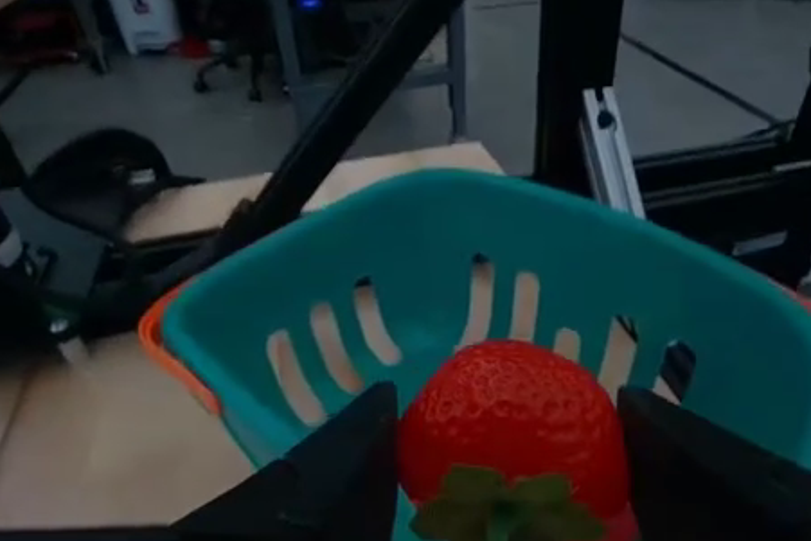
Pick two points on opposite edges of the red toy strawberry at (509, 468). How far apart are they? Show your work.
True size ≈ 3.6 cm
Opposite edges: (446, 539), (593, 377)
Apparent size = √((593 - 446)² + (539 - 377)²) = 219 px
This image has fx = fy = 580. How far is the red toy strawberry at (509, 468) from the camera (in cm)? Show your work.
Depth = focal length · true size / apparent size = 580 · 3.6 / 219 = 9.5 cm
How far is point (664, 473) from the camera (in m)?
0.085
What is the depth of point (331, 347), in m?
0.295
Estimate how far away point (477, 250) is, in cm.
29.3
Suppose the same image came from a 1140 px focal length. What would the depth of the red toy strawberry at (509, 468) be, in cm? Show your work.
Depth = focal length · true size / apparent size = 1140 · 3.6 / 219 = 18.7 cm
